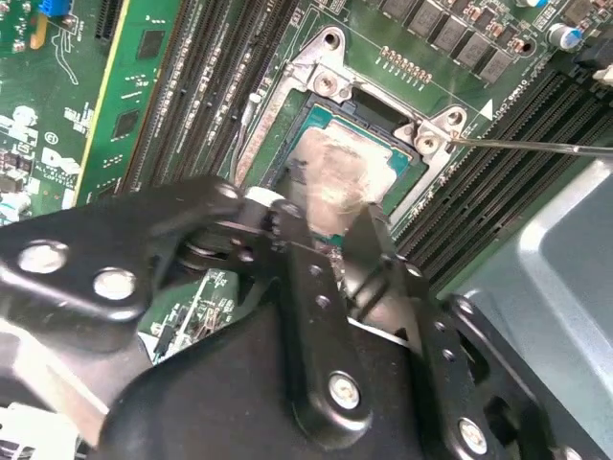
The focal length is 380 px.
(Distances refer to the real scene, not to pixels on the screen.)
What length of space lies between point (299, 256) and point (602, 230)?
0.429 feet

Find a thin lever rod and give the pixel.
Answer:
[536, 146]

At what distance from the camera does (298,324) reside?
0.072 m

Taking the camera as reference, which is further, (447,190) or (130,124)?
(447,190)

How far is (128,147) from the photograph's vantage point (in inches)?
5.78

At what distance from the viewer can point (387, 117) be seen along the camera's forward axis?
14.7 centimetres

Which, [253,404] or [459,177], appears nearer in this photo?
[253,404]

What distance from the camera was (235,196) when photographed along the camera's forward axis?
10.9cm

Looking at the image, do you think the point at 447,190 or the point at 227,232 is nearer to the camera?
the point at 227,232

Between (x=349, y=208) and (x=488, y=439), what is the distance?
4.24 inches

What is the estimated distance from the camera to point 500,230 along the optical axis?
177mm

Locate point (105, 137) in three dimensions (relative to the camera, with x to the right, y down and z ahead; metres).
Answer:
(-0.067, -0.031, 0.127)

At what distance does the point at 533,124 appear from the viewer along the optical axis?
0.148 meters

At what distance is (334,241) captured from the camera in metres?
0.174

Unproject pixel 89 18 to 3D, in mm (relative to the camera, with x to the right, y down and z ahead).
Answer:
(-75, -73, 131)

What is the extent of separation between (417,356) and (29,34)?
15.0 centimetres

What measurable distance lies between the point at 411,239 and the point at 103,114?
0.135 meters

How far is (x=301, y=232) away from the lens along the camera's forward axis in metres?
0.109
